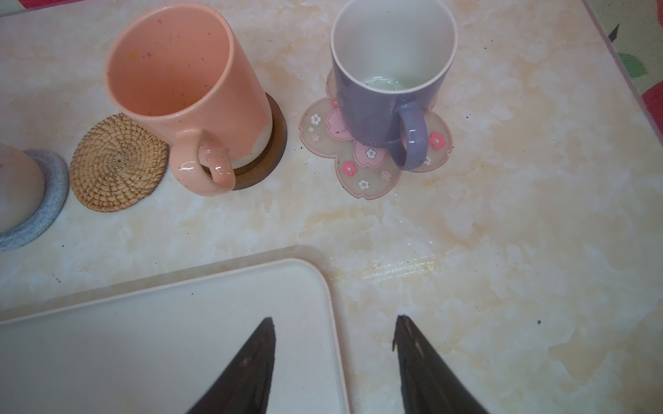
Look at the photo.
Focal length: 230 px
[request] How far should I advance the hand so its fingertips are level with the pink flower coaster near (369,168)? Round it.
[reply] 16 cm
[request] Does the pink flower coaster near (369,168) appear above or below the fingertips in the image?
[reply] above
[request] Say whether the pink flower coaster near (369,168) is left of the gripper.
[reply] no
